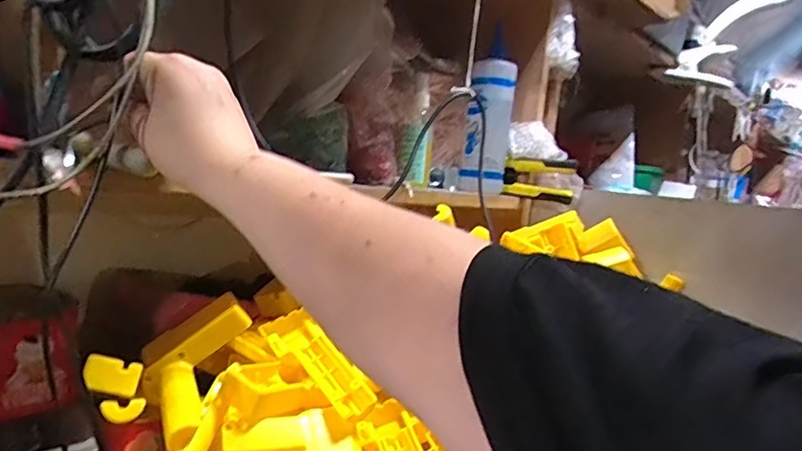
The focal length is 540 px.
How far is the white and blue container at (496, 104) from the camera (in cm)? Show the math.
Edge pixels: (499, 24), (476, 191)
Physical span ≈ 24.3 cm
Apparent span = √((499 - 476)² + (191 - 24)²) = 169 px
Distance from the camera = focal length × physical span / apparent span = 540 × 24.3 / 169 = 77.6 cm
